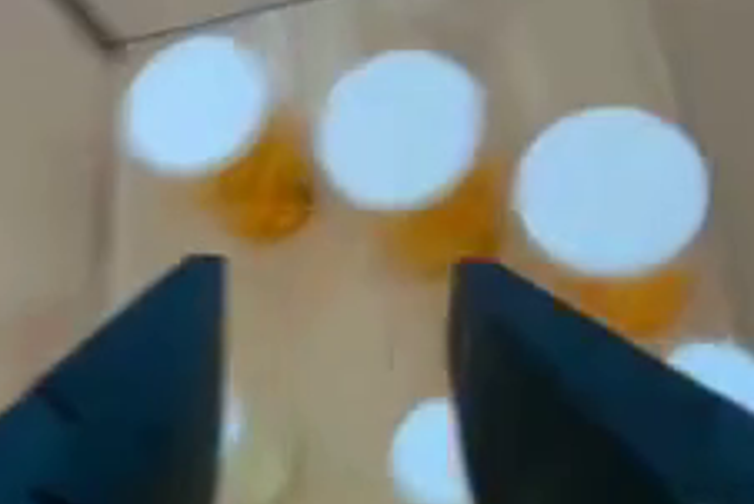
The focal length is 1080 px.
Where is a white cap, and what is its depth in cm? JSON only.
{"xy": [615, 168], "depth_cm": 27.6}
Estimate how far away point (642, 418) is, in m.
0.071
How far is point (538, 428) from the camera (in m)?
0.083
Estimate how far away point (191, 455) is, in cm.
7.7
